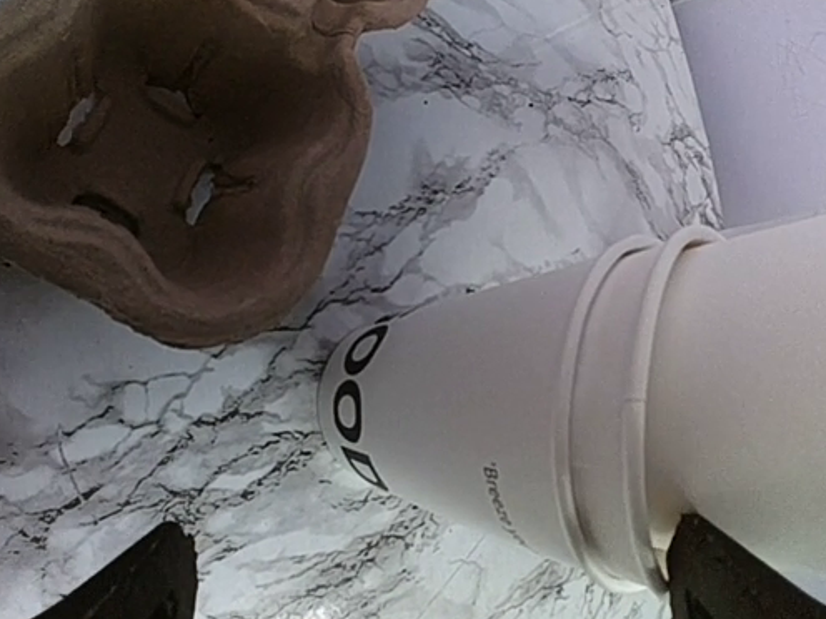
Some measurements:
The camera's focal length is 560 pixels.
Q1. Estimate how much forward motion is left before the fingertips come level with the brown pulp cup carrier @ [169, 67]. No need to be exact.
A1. Around 10 centimeters

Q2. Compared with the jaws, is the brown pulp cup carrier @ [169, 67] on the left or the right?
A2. Left

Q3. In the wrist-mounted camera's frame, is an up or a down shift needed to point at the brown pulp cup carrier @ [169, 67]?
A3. Up

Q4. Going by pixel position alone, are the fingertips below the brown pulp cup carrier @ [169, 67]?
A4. Yes

